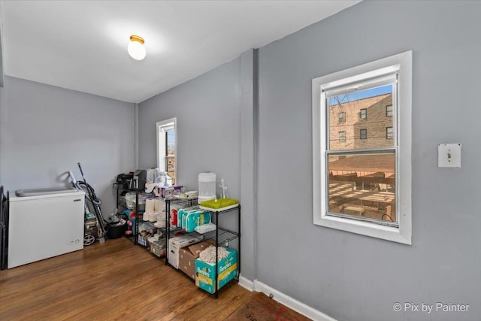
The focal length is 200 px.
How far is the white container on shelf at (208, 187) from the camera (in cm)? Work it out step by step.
Endpoints: (207, 172), (207, 200)
Physical size ≈ 36.3 cm
Size in pixels = 200 - 172 = 28 px
Distance from the camera = focal length * physical size / size in pixels = 200 * 36.3 / 28 = 259.3 cm
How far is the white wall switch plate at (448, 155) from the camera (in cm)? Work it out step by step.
Endpoints: (449, 143), (449, 167)
Physical size ≈ 14.4 cm
Size in pixels = 167 - 143 = 24 px
Distance from the camera = focal length * physical size / size in pixels = 200 * 14.4 / 24 = 120.0 cm
